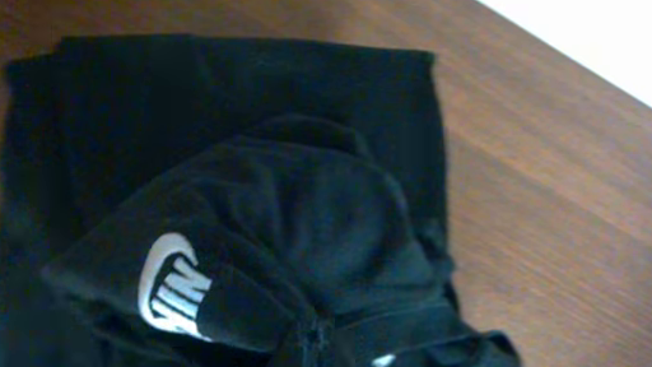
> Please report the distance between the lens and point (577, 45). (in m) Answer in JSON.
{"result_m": 0.432}
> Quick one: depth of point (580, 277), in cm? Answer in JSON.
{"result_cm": 40.0}
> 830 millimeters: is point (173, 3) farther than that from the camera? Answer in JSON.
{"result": false}
